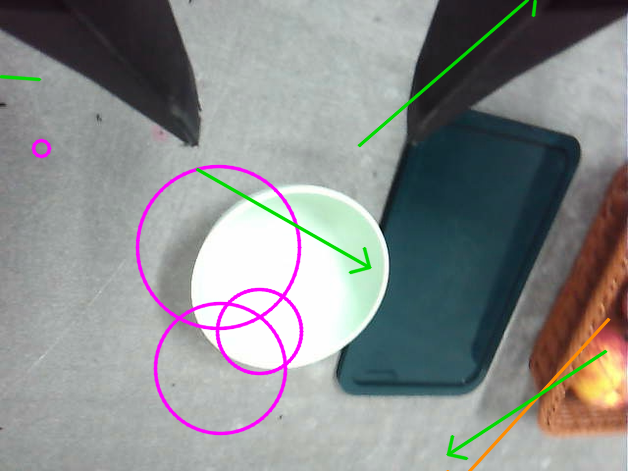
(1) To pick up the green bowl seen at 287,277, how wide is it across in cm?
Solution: 13.7 centimetres or so.
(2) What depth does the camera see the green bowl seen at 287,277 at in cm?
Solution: It's roughly 36.3 centimetres from the lens.
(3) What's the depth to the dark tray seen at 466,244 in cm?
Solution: Roughly 38.8 centimetres.
